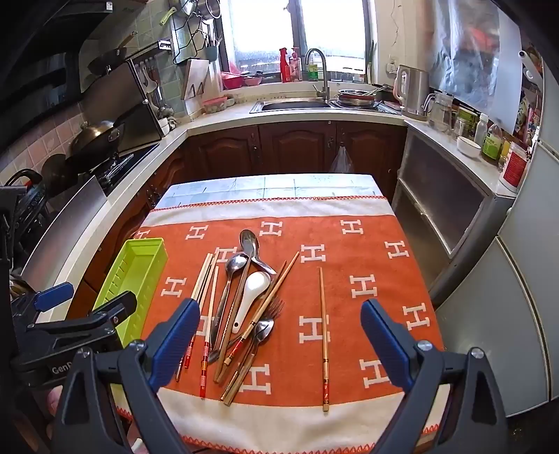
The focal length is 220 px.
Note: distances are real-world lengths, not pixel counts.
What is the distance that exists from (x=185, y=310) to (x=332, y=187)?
533mm

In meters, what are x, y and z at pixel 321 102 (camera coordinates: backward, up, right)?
(-1.077, 0.831, 0.247)

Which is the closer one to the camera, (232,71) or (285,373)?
(285,373)

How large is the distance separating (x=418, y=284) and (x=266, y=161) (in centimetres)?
88.0

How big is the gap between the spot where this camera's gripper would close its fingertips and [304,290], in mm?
225

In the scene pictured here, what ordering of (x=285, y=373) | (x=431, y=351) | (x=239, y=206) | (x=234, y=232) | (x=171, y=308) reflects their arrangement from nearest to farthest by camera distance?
(x=431, y=351)
(x=285, y=373)
(x=171, y=308)
(x=234, y=232)
(x=239, y=206)

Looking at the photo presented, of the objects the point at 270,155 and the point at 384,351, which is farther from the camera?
the point at 270,155

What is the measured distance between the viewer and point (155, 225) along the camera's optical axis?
0.50 meters

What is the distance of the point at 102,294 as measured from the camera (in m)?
0.31

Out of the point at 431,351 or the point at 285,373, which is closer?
the point at 431,351

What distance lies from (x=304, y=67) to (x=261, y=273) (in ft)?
4.74

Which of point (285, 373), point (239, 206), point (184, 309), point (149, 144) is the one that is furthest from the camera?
point (149, 144)

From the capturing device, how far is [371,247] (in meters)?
0.40

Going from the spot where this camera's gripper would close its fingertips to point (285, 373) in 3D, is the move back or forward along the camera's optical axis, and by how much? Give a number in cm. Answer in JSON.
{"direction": "forward", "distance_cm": 12.4}

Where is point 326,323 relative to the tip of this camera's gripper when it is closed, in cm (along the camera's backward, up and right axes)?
(-16.9, -8.8, 6.8)

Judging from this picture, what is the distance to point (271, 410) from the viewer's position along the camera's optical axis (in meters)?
0.21

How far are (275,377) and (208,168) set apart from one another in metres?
1.02

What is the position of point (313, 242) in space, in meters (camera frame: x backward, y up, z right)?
(-0.419, -0.004, 0.065)

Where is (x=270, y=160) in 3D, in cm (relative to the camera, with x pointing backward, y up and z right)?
(-99.4, 39.5, -4.9)

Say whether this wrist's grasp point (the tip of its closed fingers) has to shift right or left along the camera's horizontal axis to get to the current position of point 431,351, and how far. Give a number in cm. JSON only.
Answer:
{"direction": "right", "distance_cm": 6.3}

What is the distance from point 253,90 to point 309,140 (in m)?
0.66

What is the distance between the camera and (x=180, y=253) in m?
0.43

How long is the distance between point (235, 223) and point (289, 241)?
0.14 metres

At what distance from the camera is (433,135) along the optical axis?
0.64 m

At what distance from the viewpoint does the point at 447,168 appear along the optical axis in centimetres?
58.5

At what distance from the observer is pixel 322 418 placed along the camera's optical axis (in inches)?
7.93

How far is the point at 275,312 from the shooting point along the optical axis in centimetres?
32.1
